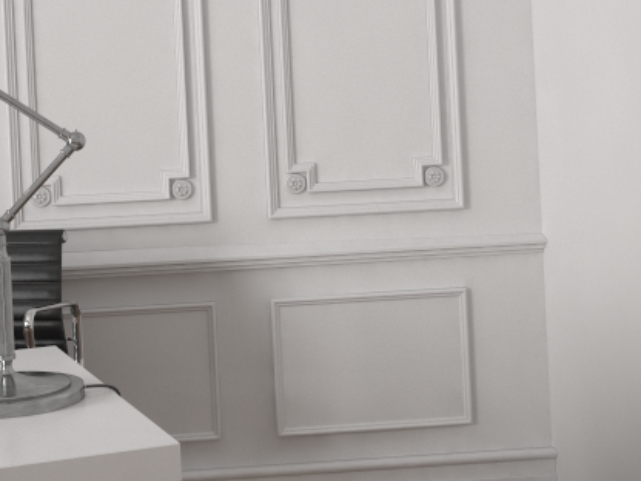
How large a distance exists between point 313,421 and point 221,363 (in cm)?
33

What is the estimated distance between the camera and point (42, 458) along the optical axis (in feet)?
6.66

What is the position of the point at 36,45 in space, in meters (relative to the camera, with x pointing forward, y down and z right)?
(3.93, -0.57, -0.84)

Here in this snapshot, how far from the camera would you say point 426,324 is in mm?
4169

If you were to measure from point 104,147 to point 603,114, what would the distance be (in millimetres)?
1437

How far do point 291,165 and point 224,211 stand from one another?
9.6 inches

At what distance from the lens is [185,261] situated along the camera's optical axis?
4019 millimetres

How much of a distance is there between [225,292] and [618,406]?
1159 mm

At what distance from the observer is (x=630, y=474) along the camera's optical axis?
3.90 m

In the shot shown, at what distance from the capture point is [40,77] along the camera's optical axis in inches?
155

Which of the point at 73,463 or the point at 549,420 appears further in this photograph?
the point at 549,420

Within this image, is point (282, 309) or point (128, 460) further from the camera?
point (282, 309)

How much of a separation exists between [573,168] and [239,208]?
0.98m

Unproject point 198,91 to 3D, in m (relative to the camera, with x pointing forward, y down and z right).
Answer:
(4.01, -0.44, -0.36)

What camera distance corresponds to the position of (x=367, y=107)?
4080 millimetres

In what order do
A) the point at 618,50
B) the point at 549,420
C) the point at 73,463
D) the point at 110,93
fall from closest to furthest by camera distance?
the point at 73,463
the point at 618,50
the point at 110,93
the point at 549,420

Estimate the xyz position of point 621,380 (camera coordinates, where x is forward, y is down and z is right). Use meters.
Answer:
(3.89, 0.38, 0.83)

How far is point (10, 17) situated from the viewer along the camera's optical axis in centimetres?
391

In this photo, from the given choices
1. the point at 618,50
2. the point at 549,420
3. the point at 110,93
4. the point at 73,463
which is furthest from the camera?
the point at 549,420

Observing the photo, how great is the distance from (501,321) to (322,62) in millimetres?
951

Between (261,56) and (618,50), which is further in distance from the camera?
(261,56)

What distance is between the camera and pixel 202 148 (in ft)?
13.2

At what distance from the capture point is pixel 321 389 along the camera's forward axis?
4.14 metres
